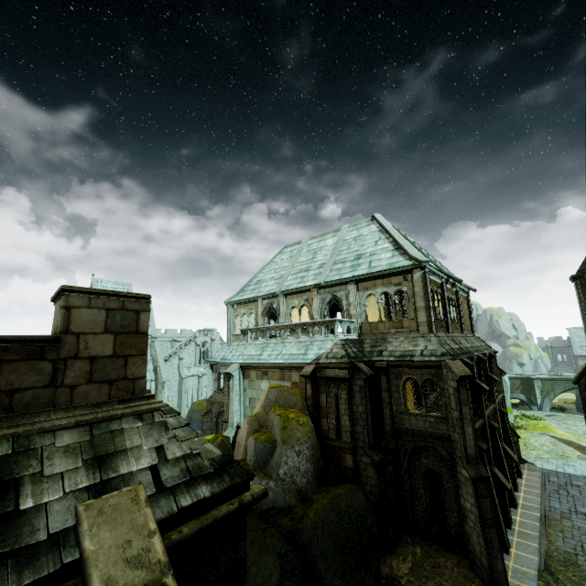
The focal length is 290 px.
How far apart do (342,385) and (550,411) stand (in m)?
43.7

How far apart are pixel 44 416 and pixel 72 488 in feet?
3.74

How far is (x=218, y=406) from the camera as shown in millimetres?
26453

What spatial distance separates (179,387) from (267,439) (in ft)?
132

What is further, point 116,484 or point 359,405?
point 359,405

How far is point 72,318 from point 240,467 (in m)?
3.84

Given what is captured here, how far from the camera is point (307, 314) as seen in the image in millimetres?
36031

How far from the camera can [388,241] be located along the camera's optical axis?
815 inches

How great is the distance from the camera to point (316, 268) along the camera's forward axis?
930 inches

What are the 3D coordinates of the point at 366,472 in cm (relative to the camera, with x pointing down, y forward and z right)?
(925, 1513, 381)

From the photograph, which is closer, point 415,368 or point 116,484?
point 116,484

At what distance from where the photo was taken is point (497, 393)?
79.7 feet

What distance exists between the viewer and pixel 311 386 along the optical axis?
657 inches

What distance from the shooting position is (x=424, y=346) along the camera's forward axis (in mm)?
16031

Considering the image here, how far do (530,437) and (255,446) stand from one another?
100 ft

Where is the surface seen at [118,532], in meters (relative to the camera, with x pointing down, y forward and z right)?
(3.00, 3.67, -2.18)

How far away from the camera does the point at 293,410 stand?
613 inches

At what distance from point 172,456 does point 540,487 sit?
26.5 m

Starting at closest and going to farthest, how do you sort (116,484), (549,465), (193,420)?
(116,484) → (549,465) → (193,420)

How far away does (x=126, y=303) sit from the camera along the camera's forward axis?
211 inches

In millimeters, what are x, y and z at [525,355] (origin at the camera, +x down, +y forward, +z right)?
(14048, 65625, 51987)

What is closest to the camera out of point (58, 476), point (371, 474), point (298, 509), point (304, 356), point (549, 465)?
point (58, 476)

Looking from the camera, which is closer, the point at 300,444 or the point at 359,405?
the point at 300,444
